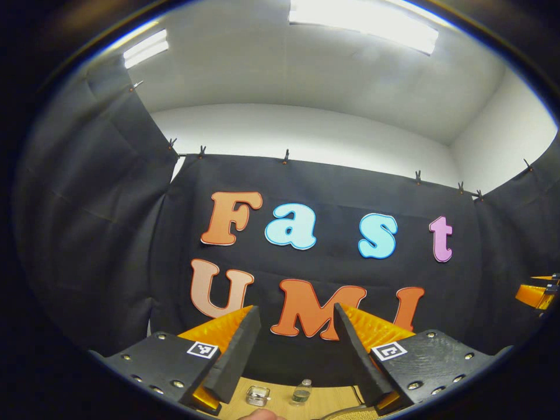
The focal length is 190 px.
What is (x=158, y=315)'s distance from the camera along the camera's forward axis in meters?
0.641

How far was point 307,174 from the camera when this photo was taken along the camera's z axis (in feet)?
3.215

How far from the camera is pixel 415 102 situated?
1144 millimetres

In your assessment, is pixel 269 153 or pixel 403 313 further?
pixel 269 153

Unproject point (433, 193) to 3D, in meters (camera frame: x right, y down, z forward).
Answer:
(0.791, -0.105, 0.727)

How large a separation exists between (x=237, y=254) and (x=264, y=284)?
20.1 centimetres

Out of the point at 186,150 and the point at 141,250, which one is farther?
the point at 186,150

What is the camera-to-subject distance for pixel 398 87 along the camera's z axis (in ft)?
3.535

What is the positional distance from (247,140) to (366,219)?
117.6cm

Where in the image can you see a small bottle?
(301, 392)

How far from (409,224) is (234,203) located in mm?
878

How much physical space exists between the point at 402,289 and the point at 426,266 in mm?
167

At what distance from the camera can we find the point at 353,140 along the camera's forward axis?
137.6 cm

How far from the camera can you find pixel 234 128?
151.4 cm

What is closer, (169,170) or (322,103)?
(169,170)

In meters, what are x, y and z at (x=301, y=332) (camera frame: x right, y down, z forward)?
(0.075, 0.573, 0.609)

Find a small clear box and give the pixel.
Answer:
(257, 395)

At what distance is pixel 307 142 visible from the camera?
4.584 ft

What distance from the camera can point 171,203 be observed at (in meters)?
0.956
